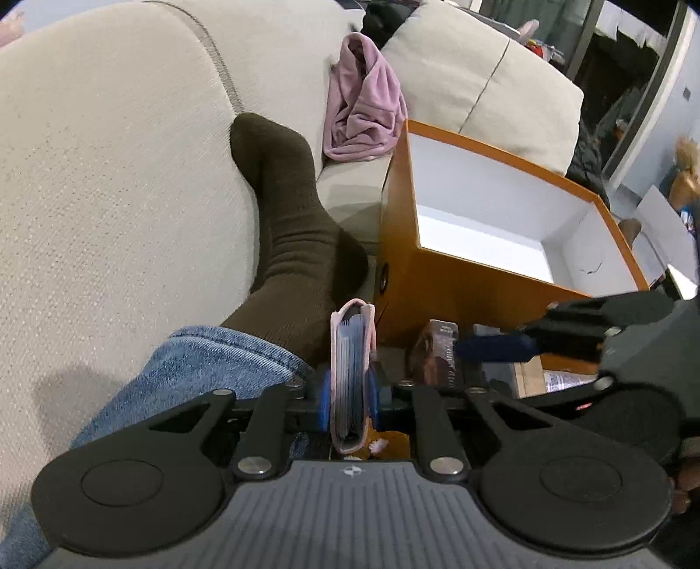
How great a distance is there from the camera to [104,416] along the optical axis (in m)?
0.117

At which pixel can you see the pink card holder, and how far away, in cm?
(353,372), 13.1 cm

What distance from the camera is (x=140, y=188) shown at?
0.520 feet

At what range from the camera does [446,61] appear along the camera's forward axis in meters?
0.454

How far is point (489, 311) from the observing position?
0.243m

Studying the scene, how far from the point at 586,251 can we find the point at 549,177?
0.117 m

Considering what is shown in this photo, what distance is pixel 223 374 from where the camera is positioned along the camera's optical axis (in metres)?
0.147

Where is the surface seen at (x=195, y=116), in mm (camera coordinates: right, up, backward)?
(-119, 134, -199)

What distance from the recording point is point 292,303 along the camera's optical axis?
23.3cm

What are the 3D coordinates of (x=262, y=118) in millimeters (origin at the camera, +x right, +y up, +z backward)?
(-79, 155, -250)

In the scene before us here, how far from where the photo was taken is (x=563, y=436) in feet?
0.198

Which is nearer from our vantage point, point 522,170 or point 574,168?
point 522,170

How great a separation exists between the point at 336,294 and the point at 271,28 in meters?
0.325

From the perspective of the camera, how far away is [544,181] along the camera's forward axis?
354 mm

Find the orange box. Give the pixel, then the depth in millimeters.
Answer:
(442,285), 225 millimeters

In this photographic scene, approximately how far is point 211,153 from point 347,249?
0.508 ft

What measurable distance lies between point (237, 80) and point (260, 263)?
17.9cm

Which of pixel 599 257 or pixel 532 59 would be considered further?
pixel 532 59

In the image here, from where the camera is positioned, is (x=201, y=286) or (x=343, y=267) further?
(x=343, y=267)
